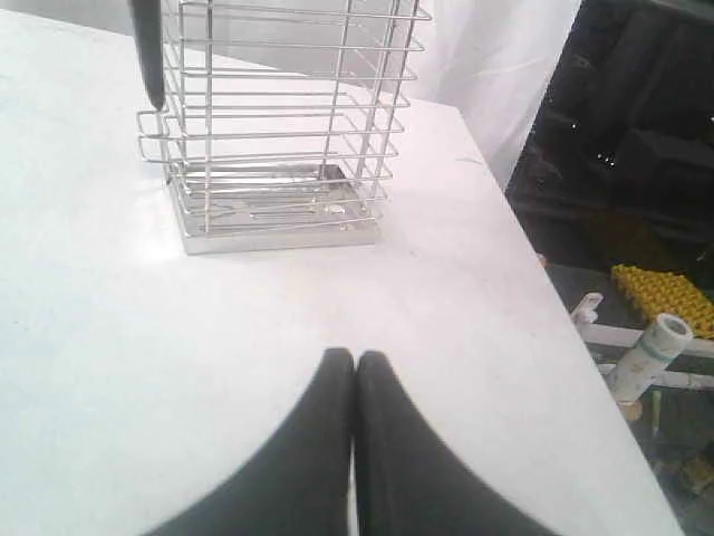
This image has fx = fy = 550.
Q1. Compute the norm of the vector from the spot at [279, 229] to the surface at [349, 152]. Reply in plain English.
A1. The spot at [279, 229] and the surface at [349, 152] are 17.3 cm apart.

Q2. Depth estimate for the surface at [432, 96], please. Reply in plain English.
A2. The camera is separated from the surface at [432, 96] by 80.6 cm.

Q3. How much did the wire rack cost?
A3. I can't tell the wire rack's cost from the photo.

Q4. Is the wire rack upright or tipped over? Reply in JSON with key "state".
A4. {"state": "upright"}

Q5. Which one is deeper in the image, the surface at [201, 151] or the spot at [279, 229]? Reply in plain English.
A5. As for the spot at [279, 229] and the surface at [201, 151], the farther away is the surface at [201, 151].

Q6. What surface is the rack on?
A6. It is on a plain white tabletop.

